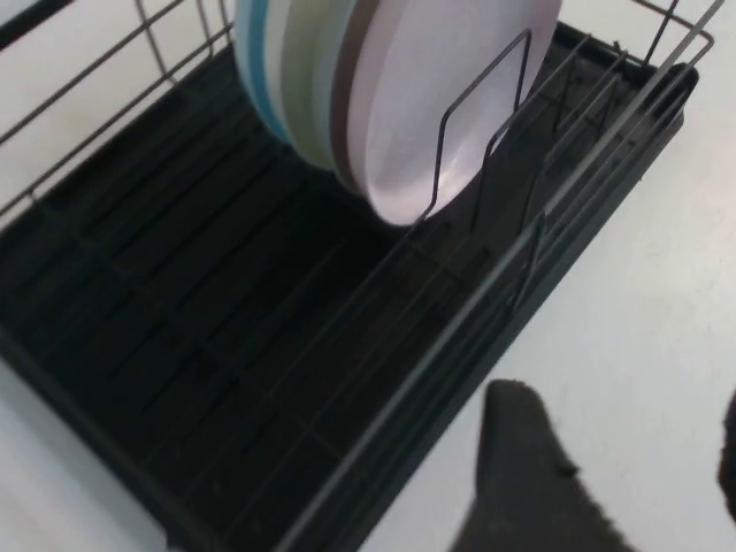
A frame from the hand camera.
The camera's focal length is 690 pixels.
Who is nearer to the camera, the spot at pixel <528, 159> or the spot at pixel <627, 497>?
The spot at pixel <627, 497>
Can you measure the spot at pixel <627, 497> to the spot at pixel <334, 265>?
20.8 cm
I'd like the distance from the camera to the spot at pixel <76, 248>.
46.0 cm
